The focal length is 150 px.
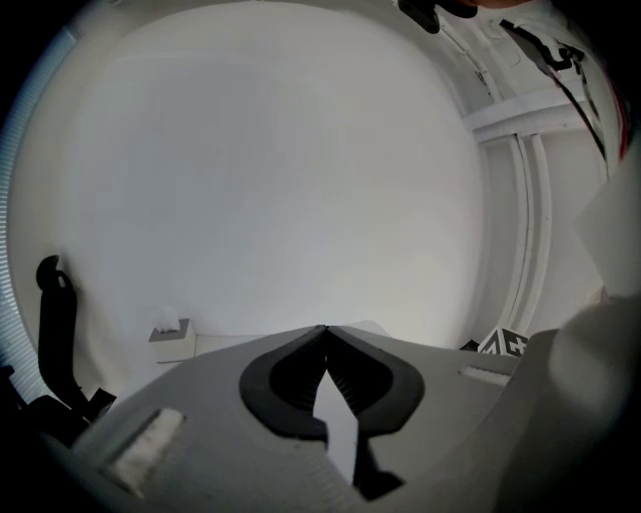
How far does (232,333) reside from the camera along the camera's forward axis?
16.52 inches

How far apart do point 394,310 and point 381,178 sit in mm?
538

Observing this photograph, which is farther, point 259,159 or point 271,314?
point 271,314

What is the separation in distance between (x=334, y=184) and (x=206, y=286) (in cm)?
49.1

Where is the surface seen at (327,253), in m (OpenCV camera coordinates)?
(0.019, 0.002, 0.472)

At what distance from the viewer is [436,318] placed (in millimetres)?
732

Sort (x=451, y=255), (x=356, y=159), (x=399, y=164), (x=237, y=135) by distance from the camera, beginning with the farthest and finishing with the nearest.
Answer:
1. (x=451, y=255)
2. (x=399, y=164)
3. (x=356, y=159)
4. (x=237, y=135)

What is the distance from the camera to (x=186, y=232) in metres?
0.341

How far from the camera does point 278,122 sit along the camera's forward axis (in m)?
0.365

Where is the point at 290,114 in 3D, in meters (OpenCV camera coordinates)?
(-0.094, -0.434, 0.369)

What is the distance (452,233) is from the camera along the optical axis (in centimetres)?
66.2

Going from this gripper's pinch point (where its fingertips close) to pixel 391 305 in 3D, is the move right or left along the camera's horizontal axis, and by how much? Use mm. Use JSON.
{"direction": "right", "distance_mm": 289}

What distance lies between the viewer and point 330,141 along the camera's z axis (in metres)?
0.418

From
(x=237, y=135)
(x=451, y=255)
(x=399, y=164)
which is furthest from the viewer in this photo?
(x=451, y=255)

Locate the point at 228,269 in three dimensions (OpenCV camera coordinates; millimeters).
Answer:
(-264, 45, 393)

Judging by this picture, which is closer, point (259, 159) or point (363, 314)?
point (259, 159)

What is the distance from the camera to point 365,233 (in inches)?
19.71

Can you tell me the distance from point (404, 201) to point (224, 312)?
741mm

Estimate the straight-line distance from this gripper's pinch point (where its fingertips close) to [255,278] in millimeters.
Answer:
369

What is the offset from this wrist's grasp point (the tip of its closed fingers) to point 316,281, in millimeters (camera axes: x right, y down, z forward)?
(-21, 35, 366)

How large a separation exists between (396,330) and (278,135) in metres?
0.897

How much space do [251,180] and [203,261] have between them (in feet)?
0.867

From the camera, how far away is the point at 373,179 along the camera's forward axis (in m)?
0.480

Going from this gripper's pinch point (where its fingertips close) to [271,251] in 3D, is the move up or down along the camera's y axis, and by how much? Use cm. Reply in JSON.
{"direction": "up", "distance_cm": 5.8}

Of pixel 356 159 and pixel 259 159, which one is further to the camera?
pixel 356 159

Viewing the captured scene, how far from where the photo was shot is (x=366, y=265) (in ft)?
1.708

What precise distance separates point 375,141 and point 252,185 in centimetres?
45.2
